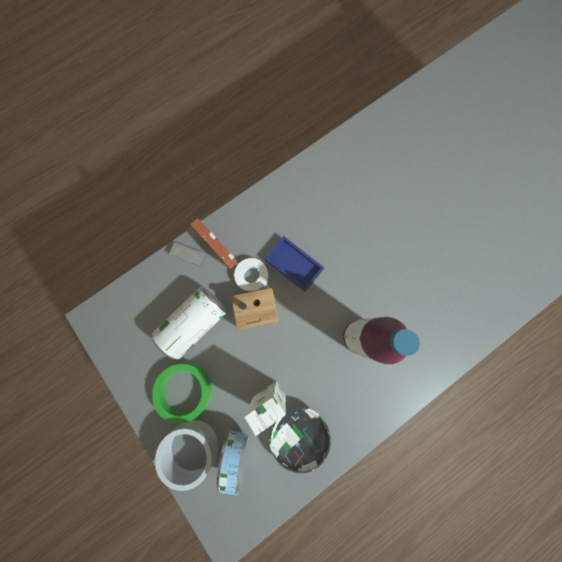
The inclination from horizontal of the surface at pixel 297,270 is 0 deg.
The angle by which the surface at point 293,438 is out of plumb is 90 deg.
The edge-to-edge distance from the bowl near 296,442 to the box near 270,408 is 1.6 cm.
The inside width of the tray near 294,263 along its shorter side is 4.8 cm.
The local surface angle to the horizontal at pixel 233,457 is 31 deg.
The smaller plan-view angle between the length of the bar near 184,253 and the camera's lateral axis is 21 deg.
